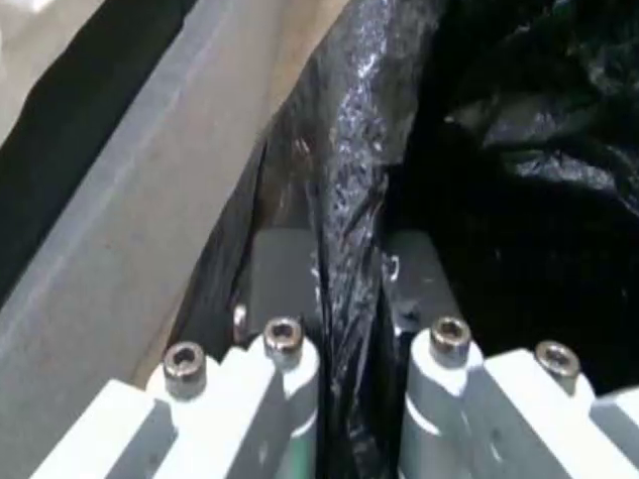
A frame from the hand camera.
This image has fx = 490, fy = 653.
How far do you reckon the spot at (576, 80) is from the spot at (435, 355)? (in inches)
~5 inches
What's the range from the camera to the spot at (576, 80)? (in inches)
~7 inches
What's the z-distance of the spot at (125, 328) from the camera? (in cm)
~49 centimeters
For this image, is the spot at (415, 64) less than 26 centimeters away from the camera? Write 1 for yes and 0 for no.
1
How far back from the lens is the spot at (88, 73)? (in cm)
~41 centimeters
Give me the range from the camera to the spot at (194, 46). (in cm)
~55 centimeters
